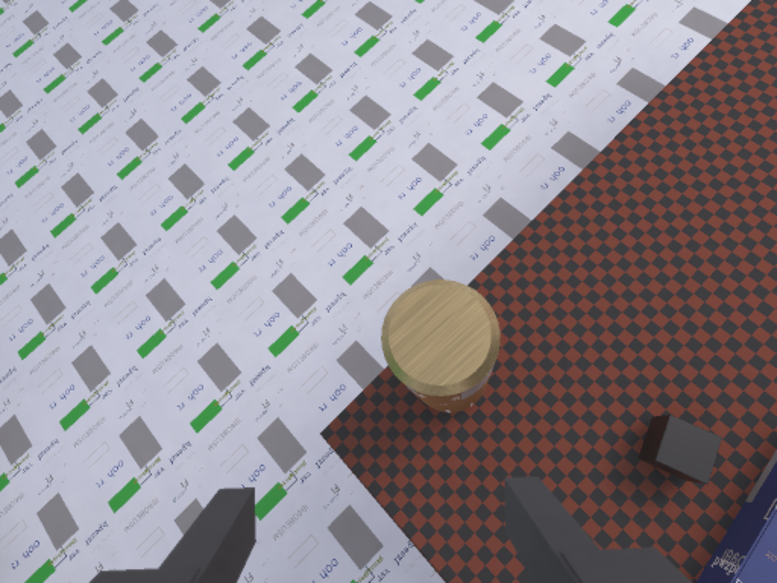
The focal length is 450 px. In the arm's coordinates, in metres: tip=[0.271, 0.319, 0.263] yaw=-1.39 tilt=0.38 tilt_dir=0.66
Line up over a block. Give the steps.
Block: pixel (680, 448)
Where the gripper would land: (429, 469)
Error right in the image ≈ 0.148 m
Error up in the image ≈ 0.010 m
Image right, in the arm's axes = (cos(yaw), sin(yaw)) = (cos(-1.39), sin(-1.39)) = (0.180, -0.984)
Image up, in the arm's axes = (-sin(yaw), cos(yaw)) = (0.984, 0.180)
Move = error right * image right + error up * image up = 0.148 * (0.180, -0.984) + 0.010 * (0.984, 0.180) = (0.036, -0.144) m
Goal = tip + move = (0.271, 0.319) + (0.036, -0.144) = (0.307, 0.175) m
Length of the move = sqrt(0.036^2 + (-0.144)^2) = 0.148 m
Lined up before the move (within 0.02 m)? 0.148 >= 0.02, so no
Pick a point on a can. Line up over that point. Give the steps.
Can: pixel (442, 343)
Where the gripper would land: (429, 469)
Error right in the image ≈ 0.019 m
Error up in the image ≈ 0.058 m
Image right, in the arm's axes = (cos(yaw), sin(yaw)) = (cos(-1.39), sin(-1.39)) = (0.180, -0.984)
Image up, in the arm's axes = (-sin(yaw), cos(yaw)) = (0.984, 0.180)
Move = error right * image right + error up * image up = 0.019 * (0.180, -0.984) + 0.058 * (0.984, 0.180) = (0.060, -0.008) m
Goal = tip + move = (0.271, 0.319) + (0.060, -0.008) = (0.331, 0.311) m
Length of the move = sqrt(0.060^2 + (-0.008)^2) = 0.061 m
Lined up before the move (within 0.02 m)? 0.061 >= 0.02, so no
